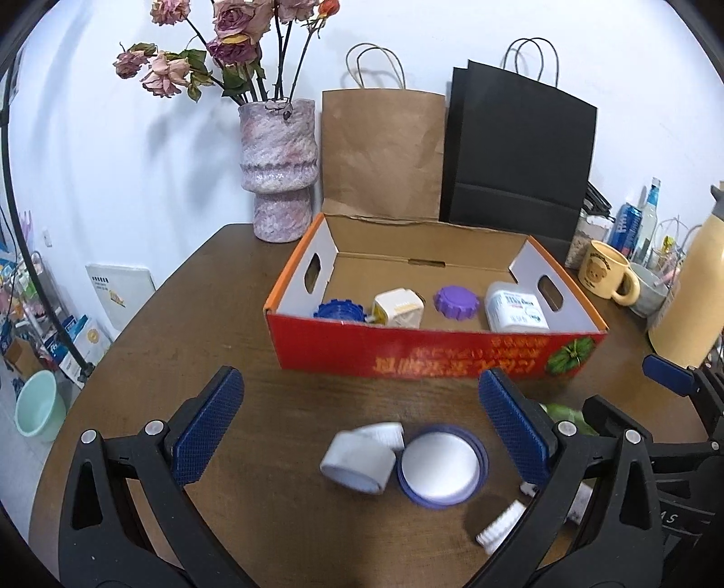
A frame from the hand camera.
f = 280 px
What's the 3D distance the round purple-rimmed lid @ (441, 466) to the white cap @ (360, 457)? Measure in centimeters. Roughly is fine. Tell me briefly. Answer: ~7cm
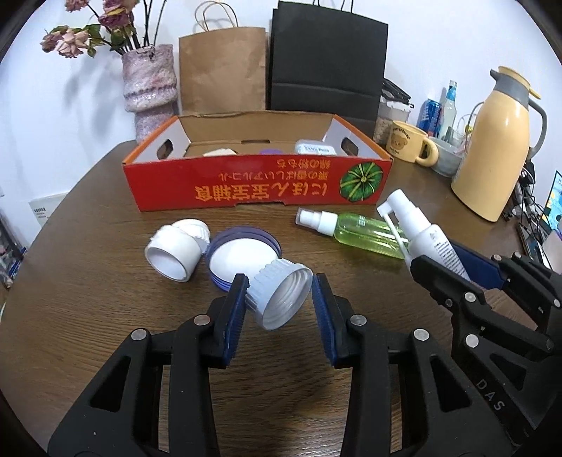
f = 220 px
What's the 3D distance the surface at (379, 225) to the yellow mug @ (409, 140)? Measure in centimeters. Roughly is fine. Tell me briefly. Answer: ~33cm
